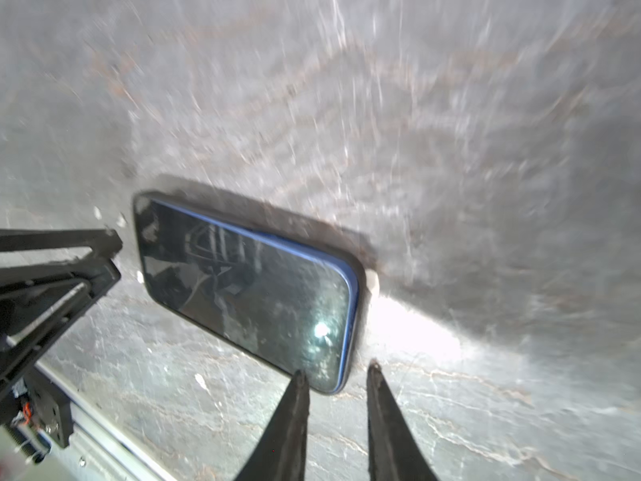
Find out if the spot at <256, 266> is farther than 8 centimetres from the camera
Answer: yes
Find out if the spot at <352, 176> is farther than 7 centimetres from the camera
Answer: yes
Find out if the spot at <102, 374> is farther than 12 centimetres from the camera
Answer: yes
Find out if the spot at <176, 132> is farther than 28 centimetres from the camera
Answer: no
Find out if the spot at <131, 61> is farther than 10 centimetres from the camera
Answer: yes
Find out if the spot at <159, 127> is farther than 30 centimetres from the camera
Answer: no
